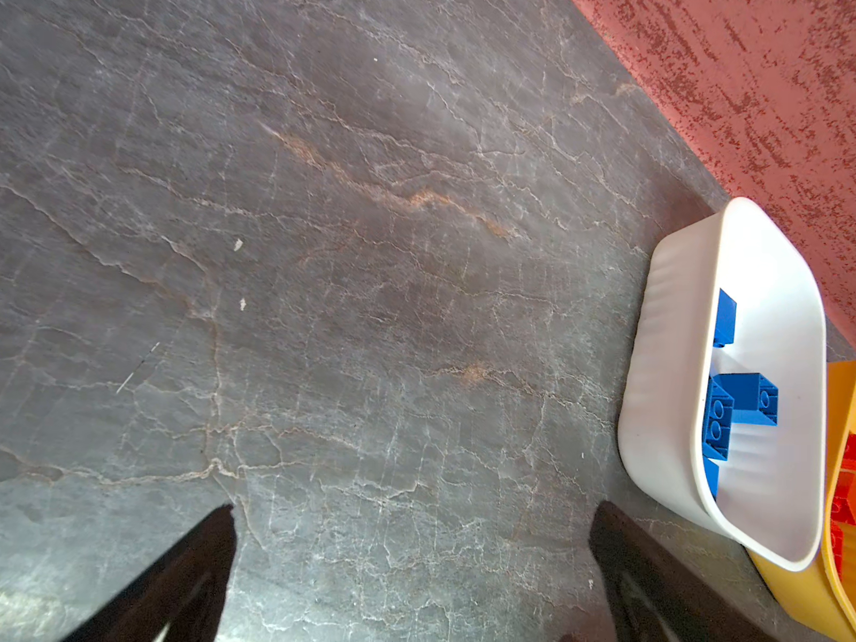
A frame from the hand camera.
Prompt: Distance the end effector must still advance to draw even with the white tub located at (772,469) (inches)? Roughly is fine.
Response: 6 inches

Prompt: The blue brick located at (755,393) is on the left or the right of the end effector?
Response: right

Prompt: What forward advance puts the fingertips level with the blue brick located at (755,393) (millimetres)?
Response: 175 millimetres

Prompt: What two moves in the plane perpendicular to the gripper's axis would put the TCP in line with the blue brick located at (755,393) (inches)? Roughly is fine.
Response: right: 11 inches; down: 4 inches

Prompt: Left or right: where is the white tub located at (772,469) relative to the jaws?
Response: right

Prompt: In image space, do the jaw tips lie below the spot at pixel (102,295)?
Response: yes

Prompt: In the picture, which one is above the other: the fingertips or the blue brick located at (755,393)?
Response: the blue brick located at (755,393)

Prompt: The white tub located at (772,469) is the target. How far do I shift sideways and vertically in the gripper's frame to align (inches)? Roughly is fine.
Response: right: 12 inches; down: 6 inches

